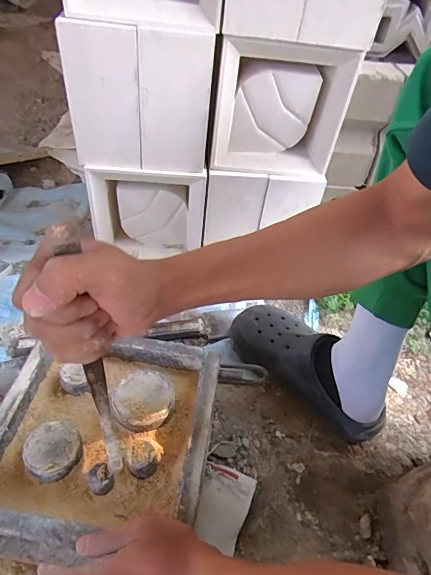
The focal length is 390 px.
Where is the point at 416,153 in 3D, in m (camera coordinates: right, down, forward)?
(0.155, -0.103, 0.299)

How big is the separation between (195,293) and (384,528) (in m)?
0.420

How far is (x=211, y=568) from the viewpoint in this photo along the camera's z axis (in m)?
0.286

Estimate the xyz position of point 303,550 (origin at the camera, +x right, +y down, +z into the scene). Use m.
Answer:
(0.107, 0.321, 0.474)

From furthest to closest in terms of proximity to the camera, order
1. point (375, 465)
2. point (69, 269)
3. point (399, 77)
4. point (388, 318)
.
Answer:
point (399, 77) → point (375, 465) → point (388, 318) → point (69, 269)

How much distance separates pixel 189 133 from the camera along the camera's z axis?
23.57 inches

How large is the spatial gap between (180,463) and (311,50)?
1.842ft

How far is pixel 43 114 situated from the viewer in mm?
1176

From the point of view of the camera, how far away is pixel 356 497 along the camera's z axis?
52.4 centimetres

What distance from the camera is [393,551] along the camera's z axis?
0.457 m

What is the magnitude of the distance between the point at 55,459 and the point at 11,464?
0.197 ft

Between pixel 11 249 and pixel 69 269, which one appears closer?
pixel 69 269

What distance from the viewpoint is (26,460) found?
15.75 inches

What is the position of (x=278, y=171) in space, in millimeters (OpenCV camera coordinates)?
(108, -199, 665)

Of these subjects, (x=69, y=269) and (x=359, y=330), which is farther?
(x=359, y=330)

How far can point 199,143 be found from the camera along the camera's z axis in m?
0.615

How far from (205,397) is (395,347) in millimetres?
263

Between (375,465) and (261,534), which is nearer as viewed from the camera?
(261,534)

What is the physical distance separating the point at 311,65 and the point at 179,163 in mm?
241

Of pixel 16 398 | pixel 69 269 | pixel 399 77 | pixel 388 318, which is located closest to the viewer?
pixel 69 269

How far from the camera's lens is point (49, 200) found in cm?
88.9

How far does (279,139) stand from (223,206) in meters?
0.146

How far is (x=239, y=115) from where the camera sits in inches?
24.47
